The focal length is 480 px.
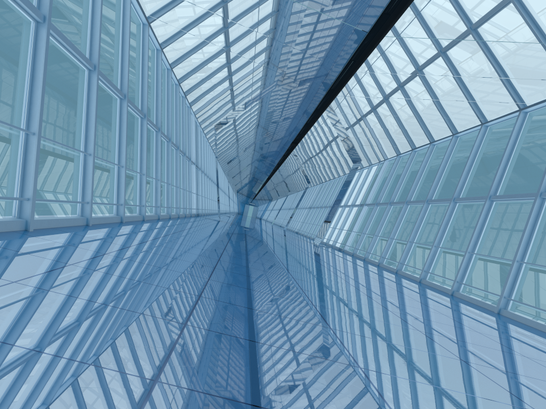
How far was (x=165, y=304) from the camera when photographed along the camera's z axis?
3.43 metres

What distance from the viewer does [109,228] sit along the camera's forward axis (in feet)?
24.4

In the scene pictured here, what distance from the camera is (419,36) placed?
22.2 ft

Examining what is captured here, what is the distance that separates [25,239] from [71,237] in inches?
34.4

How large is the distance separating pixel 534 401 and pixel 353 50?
18.4 ft

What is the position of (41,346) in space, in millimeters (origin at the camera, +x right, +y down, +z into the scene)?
(-905, 526, 2136)

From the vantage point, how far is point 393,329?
4.79 metres

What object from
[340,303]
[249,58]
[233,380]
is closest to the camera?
[233,380]

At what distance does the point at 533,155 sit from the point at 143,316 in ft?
128

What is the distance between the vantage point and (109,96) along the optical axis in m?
26.1

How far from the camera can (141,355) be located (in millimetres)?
2348

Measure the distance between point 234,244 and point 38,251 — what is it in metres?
6.62

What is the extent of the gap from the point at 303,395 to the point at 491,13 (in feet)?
17.9

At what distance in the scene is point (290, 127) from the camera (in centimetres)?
1617

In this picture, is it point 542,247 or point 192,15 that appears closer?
point 192,15

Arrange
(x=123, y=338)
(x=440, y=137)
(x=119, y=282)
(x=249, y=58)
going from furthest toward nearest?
(x=440, y=137)
(x=249, y=58)
(x=119, y=282)
(x=123, y=338)

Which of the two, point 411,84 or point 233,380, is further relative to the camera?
point 411,84

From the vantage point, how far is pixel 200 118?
23.3 metres

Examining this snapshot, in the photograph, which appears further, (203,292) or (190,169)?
(190,169)

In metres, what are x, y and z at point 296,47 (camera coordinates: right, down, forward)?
(0.45, -2.85, 8.62)

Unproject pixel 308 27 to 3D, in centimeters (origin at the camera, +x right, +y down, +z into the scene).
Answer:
(59, -283, 750)

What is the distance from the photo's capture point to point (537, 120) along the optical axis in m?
37.5

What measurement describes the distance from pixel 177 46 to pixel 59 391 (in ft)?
37.8
